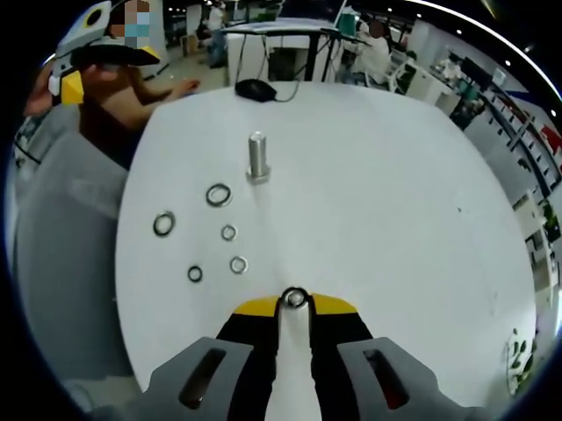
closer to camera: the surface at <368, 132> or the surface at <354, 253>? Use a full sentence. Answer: Out of the surface at <368, 132> and the surface at <354, 253>, closest to the camera is the surface at <354, 253>.
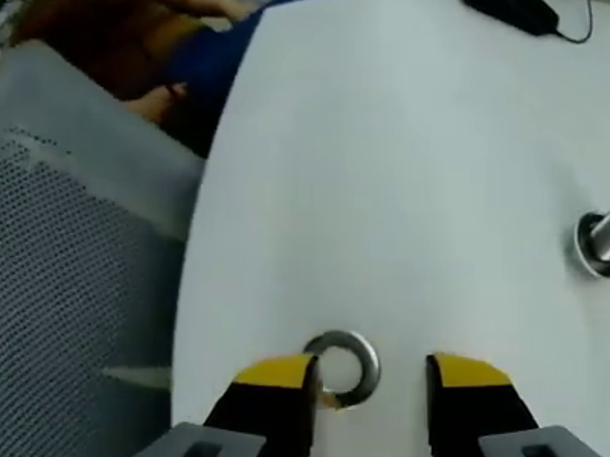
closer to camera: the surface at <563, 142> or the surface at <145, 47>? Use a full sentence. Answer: Out of the surface at <563, 142> and the surface at <145, 47>, closest to the camera is the surface at <563, 142>.
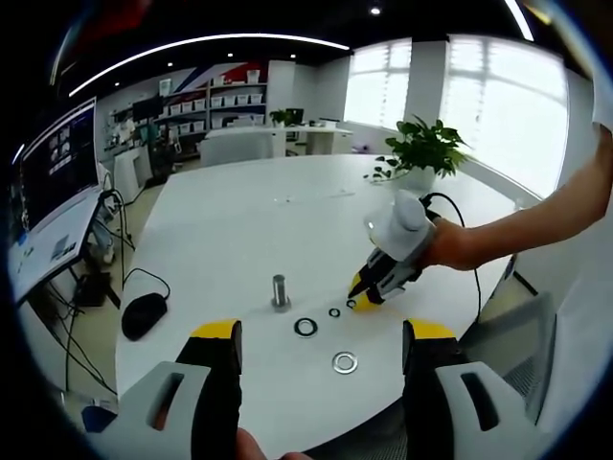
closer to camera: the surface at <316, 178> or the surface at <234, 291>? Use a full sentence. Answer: Out of the surface at <316, 178> and the surface at <234, 291>, closest to the camera is the surface at <234, 291>.
